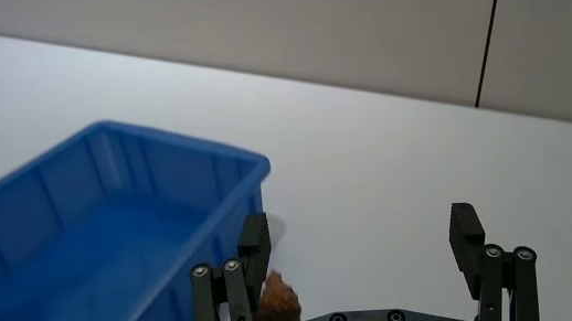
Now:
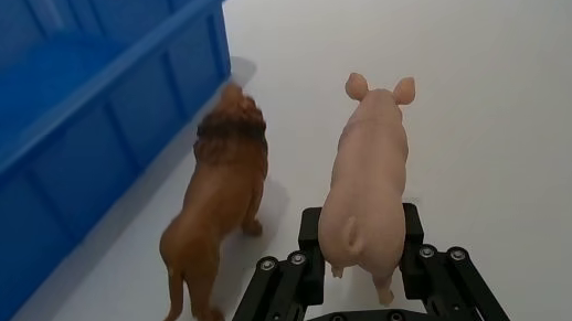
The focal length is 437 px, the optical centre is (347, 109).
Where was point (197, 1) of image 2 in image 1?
[242, 185]
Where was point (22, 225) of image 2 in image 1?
out of view
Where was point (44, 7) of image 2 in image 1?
[108, 171]
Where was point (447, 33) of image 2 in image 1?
[453, 188]
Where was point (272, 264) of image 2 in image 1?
out of view
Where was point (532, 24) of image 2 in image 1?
[529, 177]
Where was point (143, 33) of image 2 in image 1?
[189, 195]
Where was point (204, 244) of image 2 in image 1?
out of view
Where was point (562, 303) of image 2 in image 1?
out of view
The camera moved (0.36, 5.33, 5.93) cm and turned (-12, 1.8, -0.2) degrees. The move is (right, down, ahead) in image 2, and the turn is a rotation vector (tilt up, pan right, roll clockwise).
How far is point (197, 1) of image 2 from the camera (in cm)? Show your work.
In image 1: (242, 185)
Lens distortion: small
Corrected for the turn = (242, 185) rotated by (12, -1.8, 0.2) degrees = (229, 93)
Parallax in y = 93 - 1 = 92 px
Pixels from centre = 93 - 109 = -16 px
Depth = (focal length · move down - pixels from centre · move ahead) / parallax = (437 · 5.33 - (-16) · 5.93) / 92 = (2329.21 - (-94.88)) / 92 = 2424.09 / 92 = 26.3 cm
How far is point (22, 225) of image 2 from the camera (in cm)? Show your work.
In image 1: out of view, so can't triangulate
Depth by eye ≈ 17.7 cm
